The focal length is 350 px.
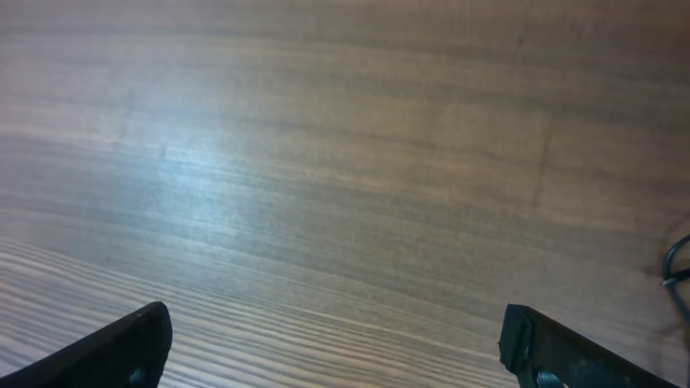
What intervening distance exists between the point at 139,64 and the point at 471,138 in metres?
0.38

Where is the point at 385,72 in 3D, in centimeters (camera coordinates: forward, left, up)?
(35.7, -4.5, 12.3)

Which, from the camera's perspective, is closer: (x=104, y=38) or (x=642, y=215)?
(x=642, y=215)

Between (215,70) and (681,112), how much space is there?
453 mm

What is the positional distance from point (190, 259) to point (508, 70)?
1.185 ft

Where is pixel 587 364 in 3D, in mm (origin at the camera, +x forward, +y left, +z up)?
(66, -47, -33)

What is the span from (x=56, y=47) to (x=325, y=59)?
35.2 centimetres

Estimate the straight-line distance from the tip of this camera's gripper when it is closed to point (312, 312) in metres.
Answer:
0.23

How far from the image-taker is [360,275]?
315 millimetres

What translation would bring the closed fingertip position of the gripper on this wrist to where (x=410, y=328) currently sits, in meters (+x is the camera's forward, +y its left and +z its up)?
(0.203, -0.059, -0.081)

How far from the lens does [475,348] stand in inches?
11.26

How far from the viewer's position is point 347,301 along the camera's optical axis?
0.31 meters

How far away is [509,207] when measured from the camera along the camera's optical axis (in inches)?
12.11

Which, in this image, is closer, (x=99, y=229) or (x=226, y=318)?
(x=226, y=318)

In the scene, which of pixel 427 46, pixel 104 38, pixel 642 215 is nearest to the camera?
pixel 642 215

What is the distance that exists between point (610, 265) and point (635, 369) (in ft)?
0.92

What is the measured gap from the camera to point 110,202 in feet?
1.23

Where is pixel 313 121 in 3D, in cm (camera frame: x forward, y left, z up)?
(35.7, 2.9, 7.3)

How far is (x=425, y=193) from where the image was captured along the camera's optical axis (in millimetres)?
322

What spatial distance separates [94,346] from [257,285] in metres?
0.27

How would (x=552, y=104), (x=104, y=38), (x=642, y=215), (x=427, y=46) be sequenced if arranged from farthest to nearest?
(x=104, y=38)
(x=427, y=46)
(x=552, y=104)
(x=642, y=215)

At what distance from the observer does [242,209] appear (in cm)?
34.7

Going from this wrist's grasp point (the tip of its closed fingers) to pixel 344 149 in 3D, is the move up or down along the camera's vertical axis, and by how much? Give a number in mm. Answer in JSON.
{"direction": "up", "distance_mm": 78}

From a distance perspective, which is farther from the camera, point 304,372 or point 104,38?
point 104,38

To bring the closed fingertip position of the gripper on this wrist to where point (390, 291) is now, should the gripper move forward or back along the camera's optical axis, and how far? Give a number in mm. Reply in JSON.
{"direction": "forward", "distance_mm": 213}

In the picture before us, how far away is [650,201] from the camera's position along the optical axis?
29.0cm

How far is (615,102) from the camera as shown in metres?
0.31
